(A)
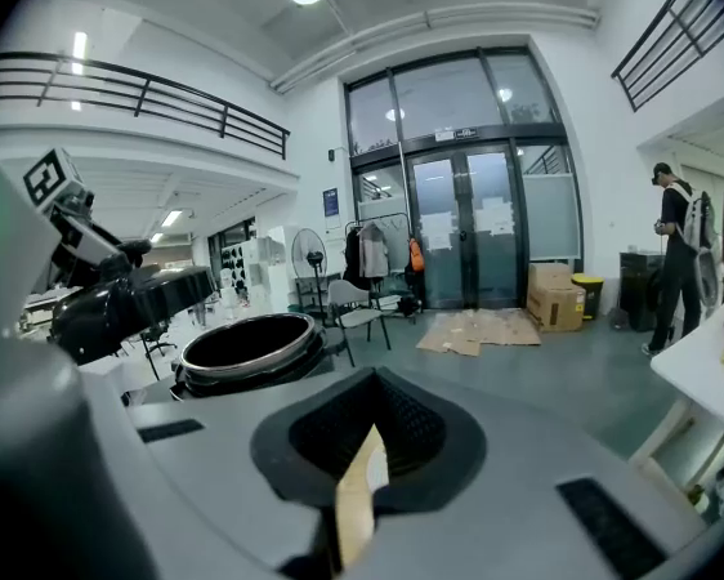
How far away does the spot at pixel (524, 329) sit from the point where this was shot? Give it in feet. 5.9
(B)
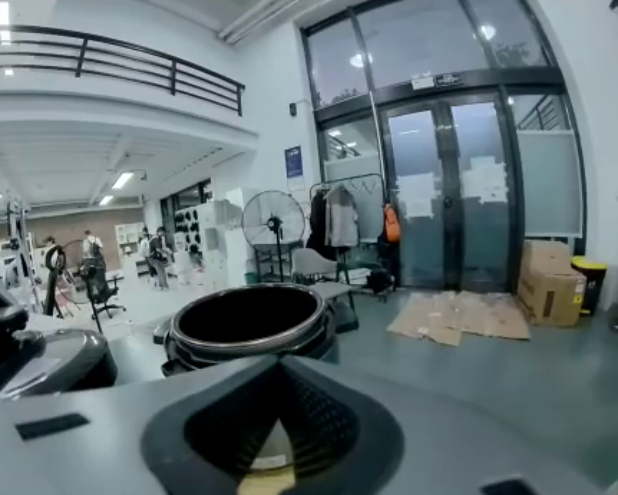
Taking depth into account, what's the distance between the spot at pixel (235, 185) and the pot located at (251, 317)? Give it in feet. 12.6
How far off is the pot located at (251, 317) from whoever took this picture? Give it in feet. 1.2
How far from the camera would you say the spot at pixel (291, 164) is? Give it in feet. 10.3
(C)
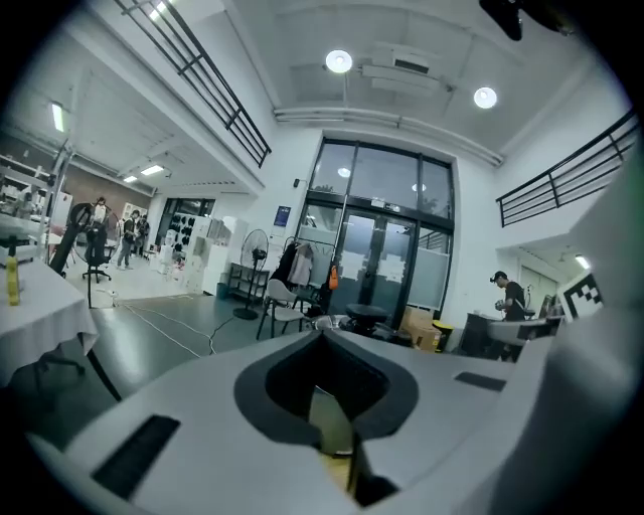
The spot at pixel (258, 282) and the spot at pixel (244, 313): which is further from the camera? spot at pixel (258, 282)
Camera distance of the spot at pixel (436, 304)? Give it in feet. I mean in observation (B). 7.4
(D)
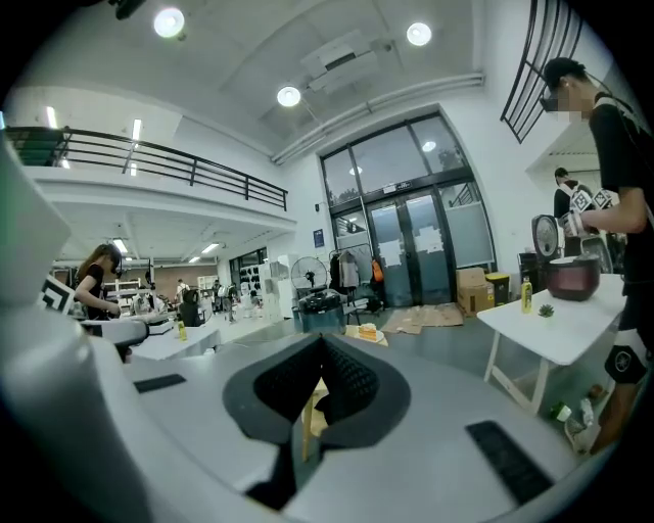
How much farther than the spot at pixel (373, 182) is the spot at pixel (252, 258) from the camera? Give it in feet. 8.0
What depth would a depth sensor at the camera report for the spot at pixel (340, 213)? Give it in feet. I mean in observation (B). 9.0
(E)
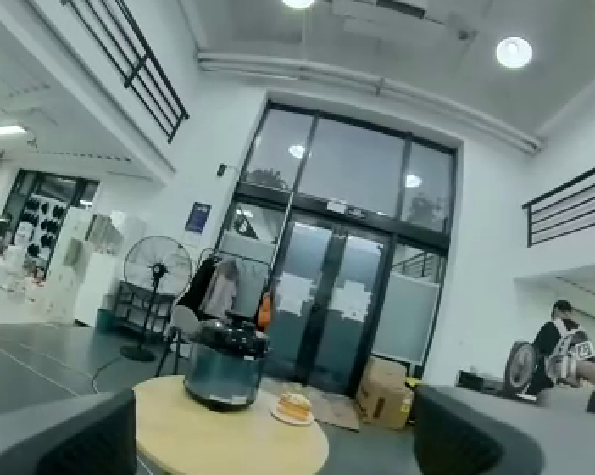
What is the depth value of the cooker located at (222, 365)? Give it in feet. 2.1
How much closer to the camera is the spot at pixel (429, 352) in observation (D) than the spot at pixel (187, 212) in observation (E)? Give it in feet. 7.3
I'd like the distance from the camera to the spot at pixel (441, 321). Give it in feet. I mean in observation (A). 8.2
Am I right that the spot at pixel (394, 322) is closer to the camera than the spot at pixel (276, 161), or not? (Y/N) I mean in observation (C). Y
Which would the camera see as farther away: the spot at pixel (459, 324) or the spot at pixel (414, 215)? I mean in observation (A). spot at pixel (414, 215)
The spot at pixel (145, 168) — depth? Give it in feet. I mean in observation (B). 12.0
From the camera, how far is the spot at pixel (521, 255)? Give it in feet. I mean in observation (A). 7.3
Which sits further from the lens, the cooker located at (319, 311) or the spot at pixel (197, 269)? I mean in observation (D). spot at pixel (197, 269)
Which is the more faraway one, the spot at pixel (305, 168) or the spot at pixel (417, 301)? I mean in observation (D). spot at pixel (305, 168)
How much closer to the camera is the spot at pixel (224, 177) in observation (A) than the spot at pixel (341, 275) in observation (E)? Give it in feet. 5.0
